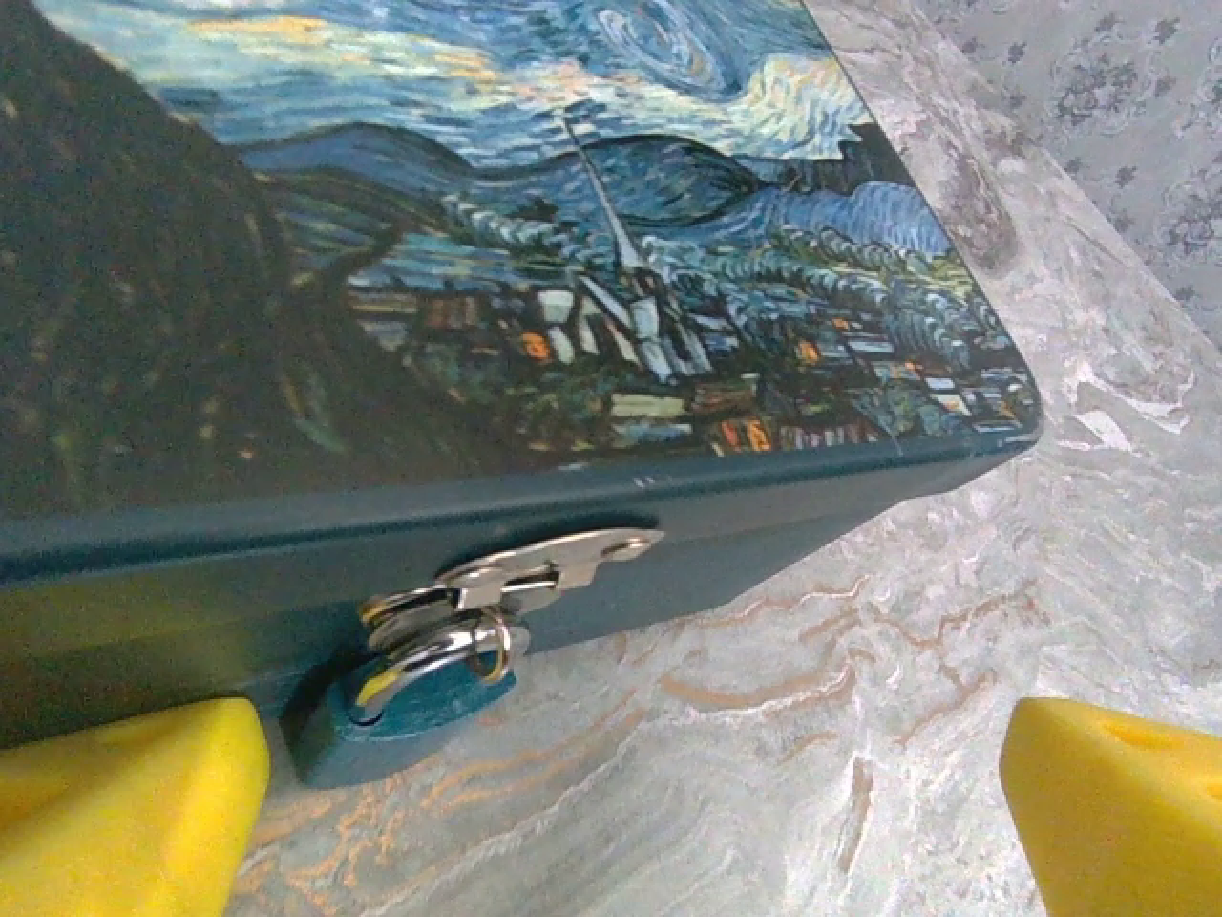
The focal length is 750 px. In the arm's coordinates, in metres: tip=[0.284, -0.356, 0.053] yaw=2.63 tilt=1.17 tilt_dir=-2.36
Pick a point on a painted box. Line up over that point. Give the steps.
Painted box: pixel (518, 251)
Going straight down, the gripper lands at: (499, 792)
Offset right in the picture: about -0.035 m (as if seen from straight overhead; perspective puts the point's pixel right of the landing spot)
Offset up in the picture: about 0.031 m
Picture right, in the arm's axes = (cos(yaw), sin(yaw)) = (cos(2.63), sin(2.63)) = (-0.872, 0.490)
Picture up, in the arm's axes = (-sin(yaw), cos(yaw)) = (-0.490, -0.872)
Move = offset right * picture right + offset up * picture up = -0.035 * (-0.872, 0.490) + 0.031 * (-0.490, -0.872) = (0.015, -0.044) m
Target = tip + move = (0.284, -0.356) + (0.015, -0.044) = (0.299, -0.400) m
Length of the move = sqrt(0.015^2 + (-0.044)^2) = 0.046 m
Already lined up (within 0.02 m)? 0.046 >= 0.02, so no
